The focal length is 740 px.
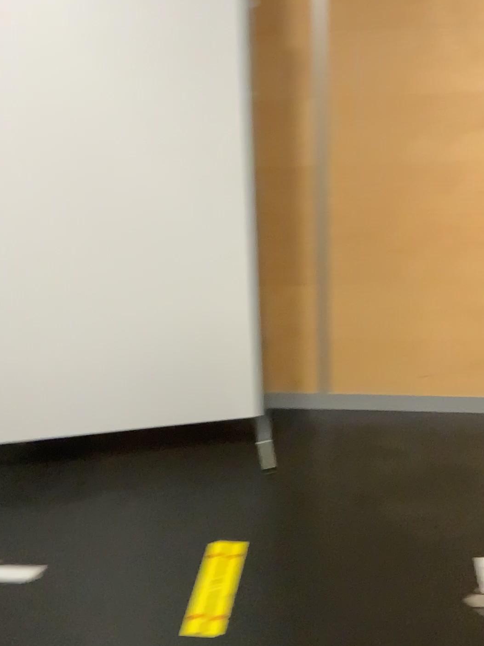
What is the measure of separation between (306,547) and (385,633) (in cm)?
42

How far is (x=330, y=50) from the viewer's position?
2.74 m

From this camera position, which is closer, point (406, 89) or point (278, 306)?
point (406, 89)

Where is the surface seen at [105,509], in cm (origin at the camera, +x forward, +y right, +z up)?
(259, -47, -65)

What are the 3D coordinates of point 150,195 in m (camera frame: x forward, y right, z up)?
(2.58, -0.32, 0.45)

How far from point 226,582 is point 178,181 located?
1.33 metres

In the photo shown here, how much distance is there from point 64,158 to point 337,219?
1100 millimetres

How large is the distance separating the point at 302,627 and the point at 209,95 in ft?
5.54

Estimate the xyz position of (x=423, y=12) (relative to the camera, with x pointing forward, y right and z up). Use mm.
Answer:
(2642, 665, 1136)

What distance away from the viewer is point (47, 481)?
2782 mm

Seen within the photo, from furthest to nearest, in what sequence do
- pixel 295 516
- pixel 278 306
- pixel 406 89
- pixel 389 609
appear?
pixel 278 306, pixel 406 89, pixel 295 516, pixel 389 609

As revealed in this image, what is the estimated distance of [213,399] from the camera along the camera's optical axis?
9.51 feet

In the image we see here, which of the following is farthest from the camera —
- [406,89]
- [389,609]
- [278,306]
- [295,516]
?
[278,306]

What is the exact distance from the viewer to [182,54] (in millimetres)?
2426

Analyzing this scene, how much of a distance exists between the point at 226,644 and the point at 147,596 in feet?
1.02

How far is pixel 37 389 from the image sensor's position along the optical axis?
2764 mm

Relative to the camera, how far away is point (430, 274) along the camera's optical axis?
9.77 ft

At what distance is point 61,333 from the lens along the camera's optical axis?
8.90 feet

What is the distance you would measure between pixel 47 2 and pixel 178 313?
114 centimetres

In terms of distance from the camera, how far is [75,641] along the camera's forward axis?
2.02 m

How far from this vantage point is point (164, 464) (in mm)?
2860
